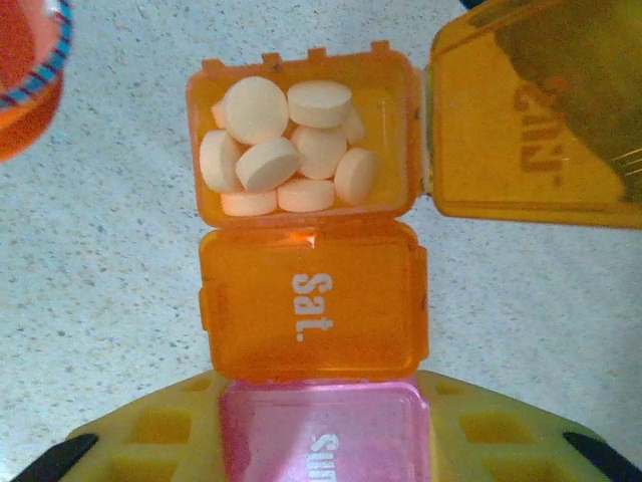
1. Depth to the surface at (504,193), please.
2.5 in
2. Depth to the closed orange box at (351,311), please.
2.7 in
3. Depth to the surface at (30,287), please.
10.1 in
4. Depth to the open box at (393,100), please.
2.6 in
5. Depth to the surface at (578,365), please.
16.2 in
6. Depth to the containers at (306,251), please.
2.7 in
